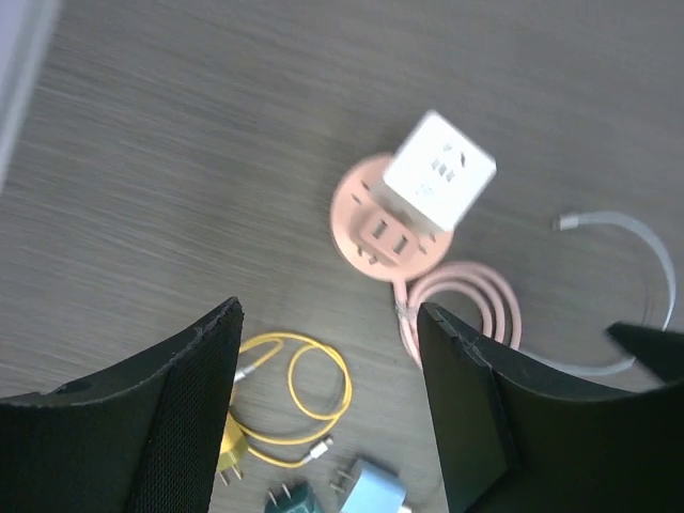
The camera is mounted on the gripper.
**Question:** Should a helper move the white plug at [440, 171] left or right, as seen here, to put it in line with the gripper?
**Answer:** left

**Question:** If I jog the gripper right, will it be heading away from the pink socket? Answer yes or no.
**Answer:** no

